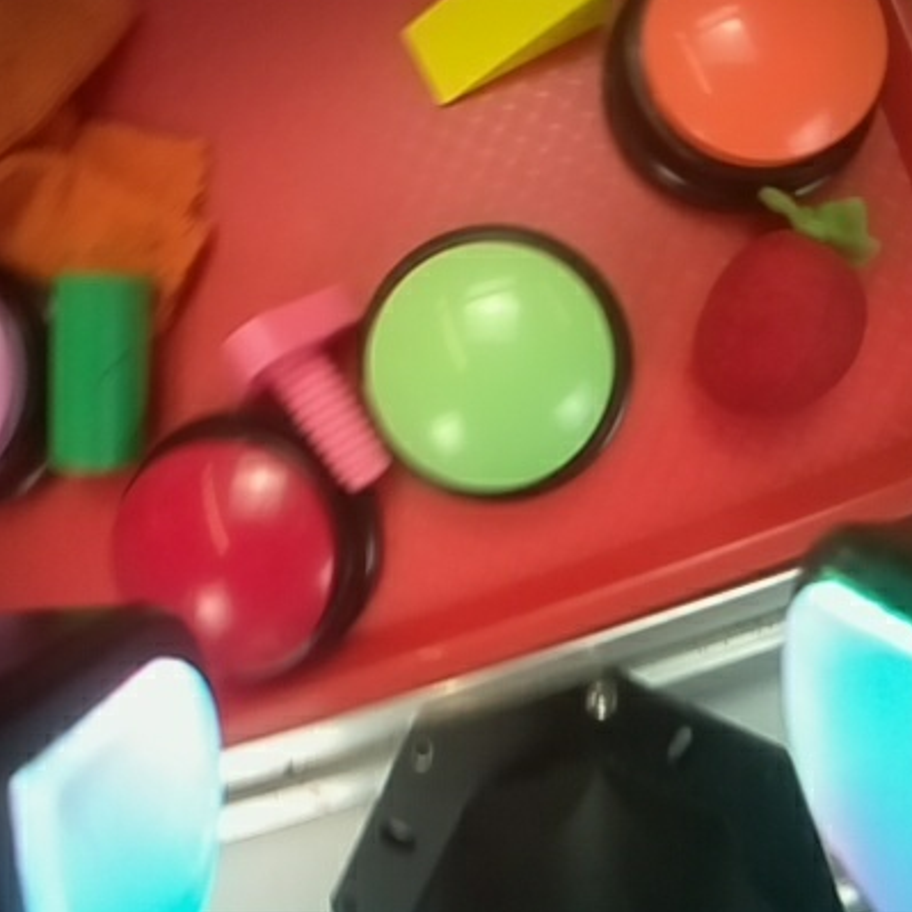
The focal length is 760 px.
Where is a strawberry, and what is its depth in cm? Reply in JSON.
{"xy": [780, 323], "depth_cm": 20.3}
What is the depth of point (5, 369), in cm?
23.3
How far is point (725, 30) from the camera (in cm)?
20.9
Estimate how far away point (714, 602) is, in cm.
24.0
